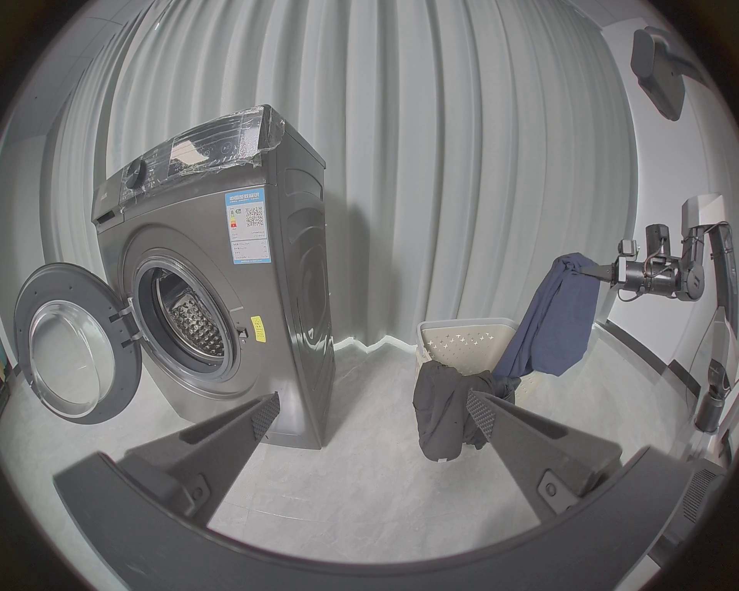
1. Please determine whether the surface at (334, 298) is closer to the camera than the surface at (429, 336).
No.
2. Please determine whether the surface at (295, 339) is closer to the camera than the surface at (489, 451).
Yes.
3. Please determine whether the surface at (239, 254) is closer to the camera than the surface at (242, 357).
Yes.
